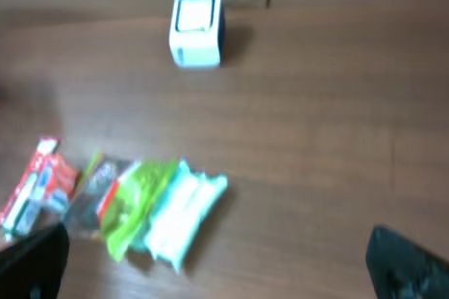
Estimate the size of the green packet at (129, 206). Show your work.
Physical size ≈ 12.4 cm
Edges: (107, 245), (157, 161)
Apparent size = √((157 − 107)² + (245 − 161)²) = 98 px
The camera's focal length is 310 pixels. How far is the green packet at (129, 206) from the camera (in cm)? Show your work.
Distance from the camera = focal length × physical size / apparent size = 310 × 12.4 / 98 = 39.2 cm
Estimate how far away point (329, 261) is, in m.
0.351
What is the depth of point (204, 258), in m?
0.384
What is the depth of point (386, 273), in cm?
8.4
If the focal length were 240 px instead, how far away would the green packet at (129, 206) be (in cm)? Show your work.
Distance from the camera = focal length × physical size / apparent size = 240 × 12.4 / 98 = 30.4 cm
